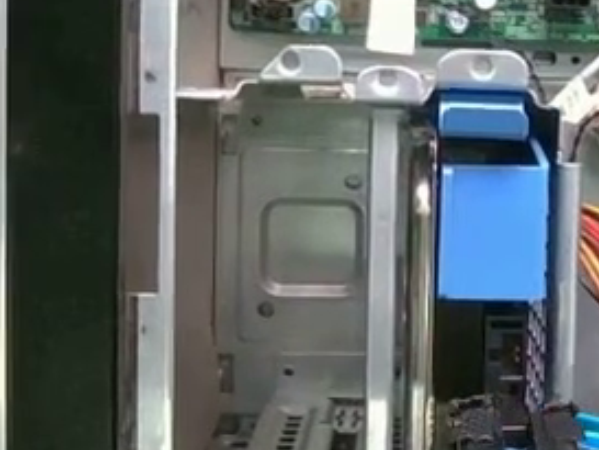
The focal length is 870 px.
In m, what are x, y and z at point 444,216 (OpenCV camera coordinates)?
(0.028, -0.002, 0.165)

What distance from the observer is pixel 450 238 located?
16.6cm

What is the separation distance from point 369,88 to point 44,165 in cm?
5.8

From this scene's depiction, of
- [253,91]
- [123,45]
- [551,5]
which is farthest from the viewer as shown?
[551,5]

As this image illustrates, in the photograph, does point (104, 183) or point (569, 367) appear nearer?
point (104, 183)

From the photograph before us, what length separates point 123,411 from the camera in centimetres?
16.3

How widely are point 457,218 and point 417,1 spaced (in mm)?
150

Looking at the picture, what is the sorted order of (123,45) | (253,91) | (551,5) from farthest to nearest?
(551,5)
(253,91)
(123,45)

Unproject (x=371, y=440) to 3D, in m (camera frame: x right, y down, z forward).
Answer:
(0.015, 0.042, 0.178)

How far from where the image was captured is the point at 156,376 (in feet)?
0.545

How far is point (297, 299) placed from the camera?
33.2 centimetres

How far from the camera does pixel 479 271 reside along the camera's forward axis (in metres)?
0.167

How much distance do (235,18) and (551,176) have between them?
163 millimetres

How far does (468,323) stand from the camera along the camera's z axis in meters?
0.173

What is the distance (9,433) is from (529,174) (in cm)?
10.3

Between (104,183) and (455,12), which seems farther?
(455,12)

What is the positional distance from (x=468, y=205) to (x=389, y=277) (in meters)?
0.022

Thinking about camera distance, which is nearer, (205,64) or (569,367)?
(569,367)

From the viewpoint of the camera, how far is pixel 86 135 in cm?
15.5

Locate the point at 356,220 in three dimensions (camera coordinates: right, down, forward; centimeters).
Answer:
(2.2, -0.2, 32.6)

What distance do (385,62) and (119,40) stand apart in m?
0.168

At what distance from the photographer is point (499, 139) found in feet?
0.535

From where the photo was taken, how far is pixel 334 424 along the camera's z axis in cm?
30.8
